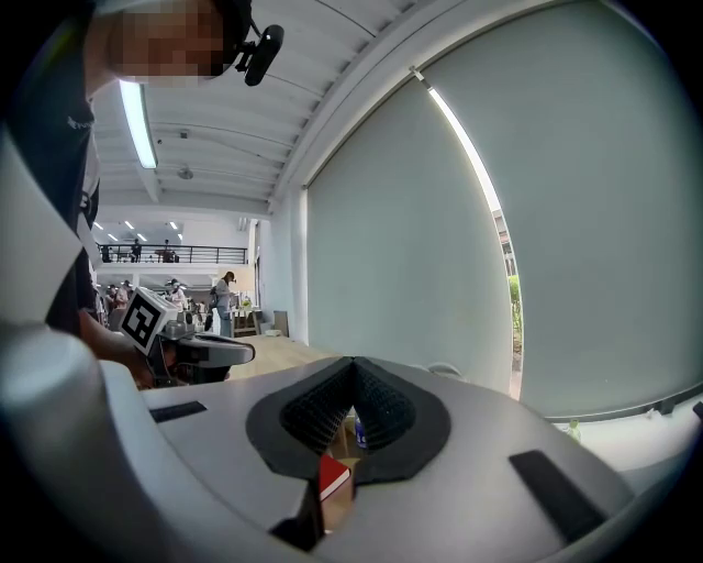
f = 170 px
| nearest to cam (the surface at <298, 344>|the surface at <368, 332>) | the surface at <368, 332> |
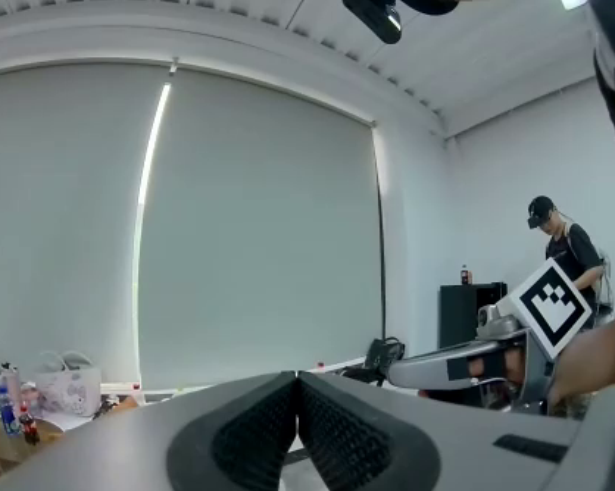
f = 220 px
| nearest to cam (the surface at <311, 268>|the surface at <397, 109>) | the surface at <311, 268> |
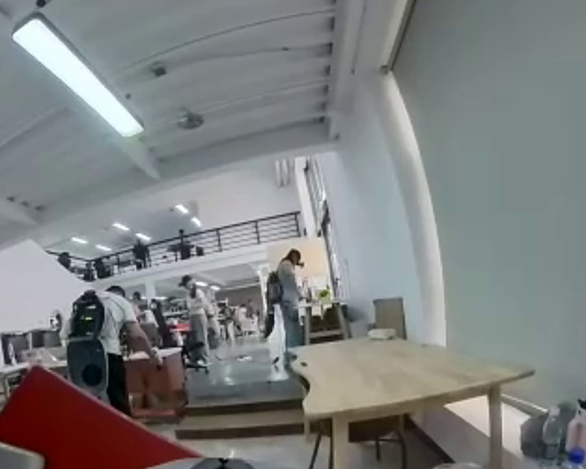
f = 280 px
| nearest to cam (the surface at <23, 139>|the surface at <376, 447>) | the surface at <376, 447> |
